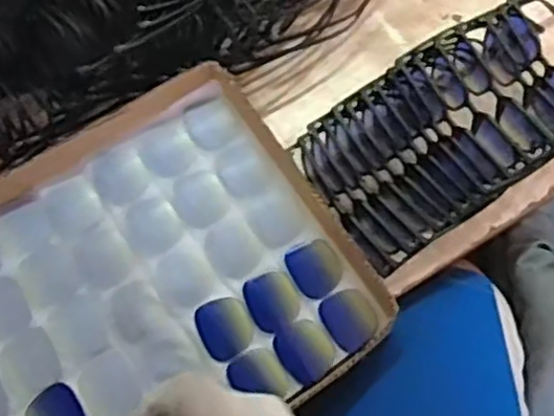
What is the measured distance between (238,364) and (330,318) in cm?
8.4

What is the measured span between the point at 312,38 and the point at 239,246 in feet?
0.75

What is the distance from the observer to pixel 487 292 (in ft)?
2.16

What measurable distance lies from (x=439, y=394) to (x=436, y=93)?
0.28 metres

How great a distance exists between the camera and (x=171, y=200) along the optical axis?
676mm

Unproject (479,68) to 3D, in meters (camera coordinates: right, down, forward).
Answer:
(0.193, -0.132, 0.703)

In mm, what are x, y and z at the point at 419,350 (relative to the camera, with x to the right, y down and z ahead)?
(120, 119, 621)

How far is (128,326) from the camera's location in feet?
2.07

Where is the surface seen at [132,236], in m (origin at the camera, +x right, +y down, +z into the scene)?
(-0.123, 0.025, 0.662)

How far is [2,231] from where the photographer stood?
26.37 inches

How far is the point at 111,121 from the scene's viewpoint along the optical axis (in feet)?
2.21

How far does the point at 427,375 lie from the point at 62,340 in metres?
0.30

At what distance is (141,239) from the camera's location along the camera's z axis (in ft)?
2.17

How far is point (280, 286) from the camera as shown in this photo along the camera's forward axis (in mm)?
635

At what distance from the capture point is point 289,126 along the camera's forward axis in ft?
2.35

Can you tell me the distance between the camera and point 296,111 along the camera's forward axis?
728 millimetres
